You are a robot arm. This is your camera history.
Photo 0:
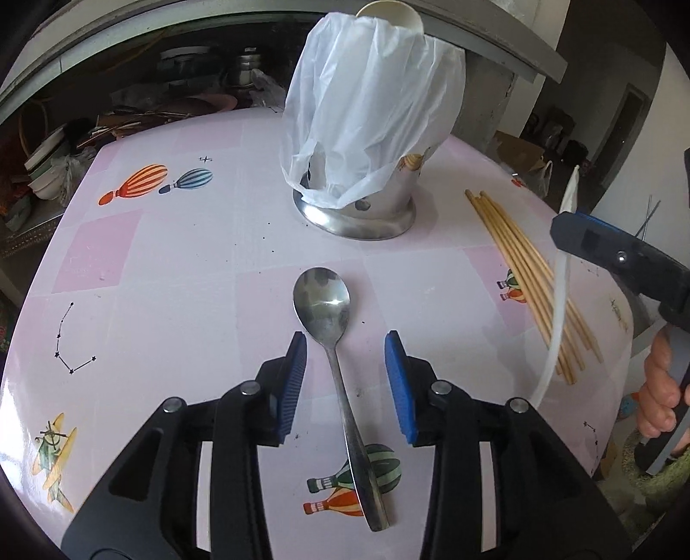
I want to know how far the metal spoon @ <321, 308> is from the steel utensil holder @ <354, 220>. about 0.084 metres
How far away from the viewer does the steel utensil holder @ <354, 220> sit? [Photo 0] about 0.214 metres
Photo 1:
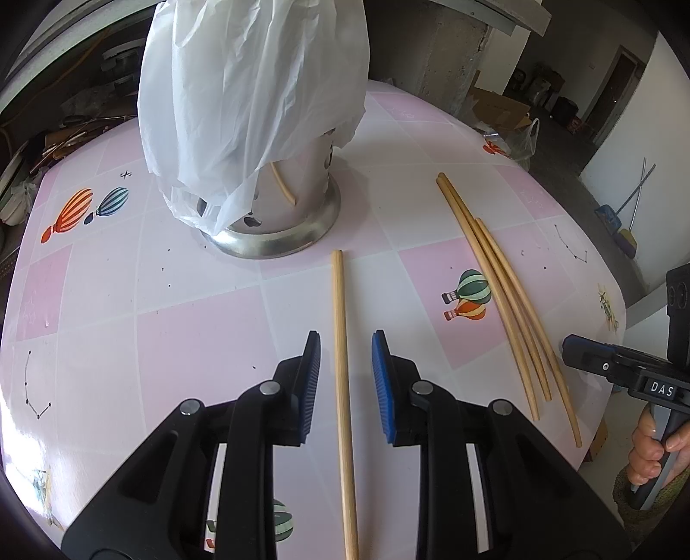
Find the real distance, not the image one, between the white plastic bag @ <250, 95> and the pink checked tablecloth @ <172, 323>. about 0.142 metres
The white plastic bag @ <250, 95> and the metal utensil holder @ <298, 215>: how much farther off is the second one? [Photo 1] about 0.097 metres
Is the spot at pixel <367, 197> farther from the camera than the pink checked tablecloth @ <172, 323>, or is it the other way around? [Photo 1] the spot at pixel <367, 197>
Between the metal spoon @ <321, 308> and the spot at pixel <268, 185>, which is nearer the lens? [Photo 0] the metal spoon @ <321, 308>
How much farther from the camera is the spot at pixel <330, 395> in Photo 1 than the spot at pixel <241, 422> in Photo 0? 0.079 metres
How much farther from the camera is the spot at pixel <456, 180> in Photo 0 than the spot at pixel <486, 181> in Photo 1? 0.052 metres
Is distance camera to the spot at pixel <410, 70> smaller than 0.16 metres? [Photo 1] no
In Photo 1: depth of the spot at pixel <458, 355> about 0.162 metres
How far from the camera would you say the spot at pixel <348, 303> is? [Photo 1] about 0.170 metres
